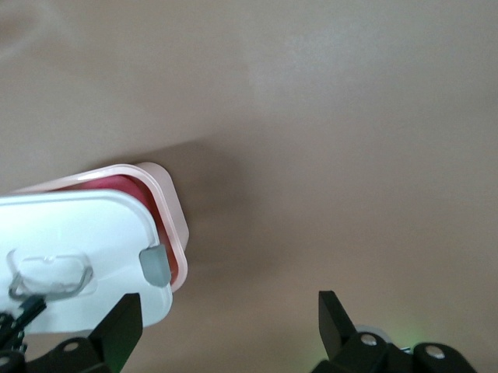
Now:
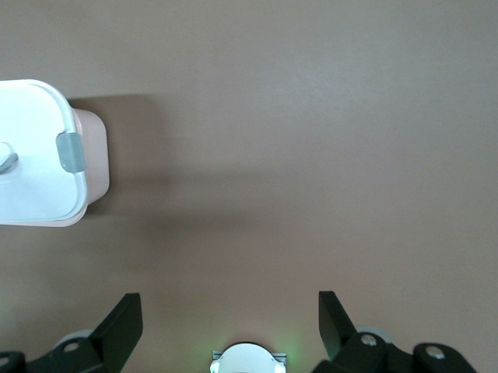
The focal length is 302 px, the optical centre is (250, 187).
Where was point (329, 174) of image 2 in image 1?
[422, 157]
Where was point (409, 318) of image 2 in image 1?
out of view
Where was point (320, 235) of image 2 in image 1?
[423, 222]
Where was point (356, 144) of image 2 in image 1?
[448, 117]
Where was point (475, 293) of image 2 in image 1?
out of view
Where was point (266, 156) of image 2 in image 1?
[349, 156]
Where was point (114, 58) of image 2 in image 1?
[158, 97]
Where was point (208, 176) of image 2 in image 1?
[291, 194]
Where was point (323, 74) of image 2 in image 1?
[396, 50]
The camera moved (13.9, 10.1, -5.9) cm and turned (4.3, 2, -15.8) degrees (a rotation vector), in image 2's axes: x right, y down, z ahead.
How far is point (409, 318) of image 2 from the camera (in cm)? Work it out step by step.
In image 1: out of view, so can't triangulate
Estimated depth: about 69.9 cm
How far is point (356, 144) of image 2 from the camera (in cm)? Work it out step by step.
In image 1: (448, 117)
Lens distortion: small
With the camera's turn undone = (448, 117) rotated by (-4.3, -2, 15.8) degrees = (440, 195)
Disparity in x = 440 - 356 = 84 px
Pixels from centre = 440 - 250 = 190 px
Depth = (focal length * move right - pixels from centre * move ahead) / disparity = (302 * 13.9 - 190 * (-5.9)) / 84 = (4197.8 - (-1121)) / 84 = 5318.8 / 84 = 63.3 cm
